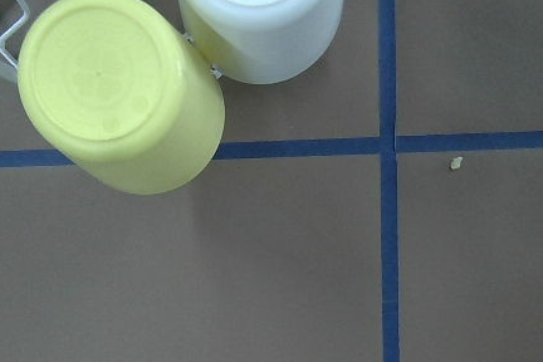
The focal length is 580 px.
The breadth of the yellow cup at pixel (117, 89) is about 5.6 cm.
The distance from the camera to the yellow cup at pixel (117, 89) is 19.5 cm.
